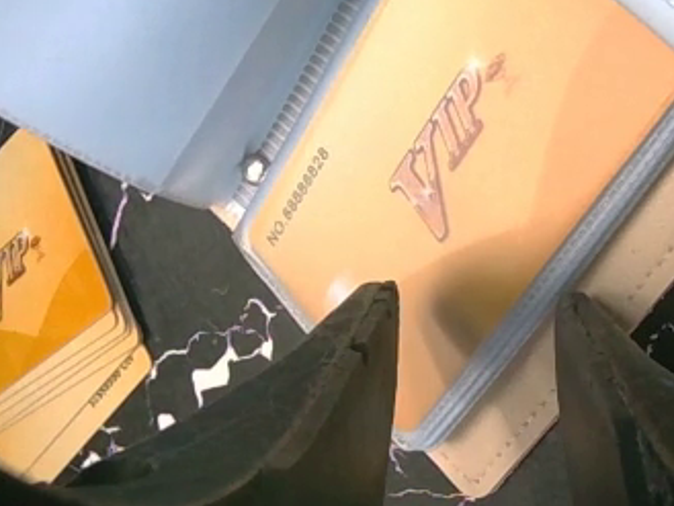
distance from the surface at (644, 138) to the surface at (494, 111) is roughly 2.6 cm
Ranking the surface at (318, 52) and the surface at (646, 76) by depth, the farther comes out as the surface at (318, 52).
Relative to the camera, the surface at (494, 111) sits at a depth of 14.3 cm.
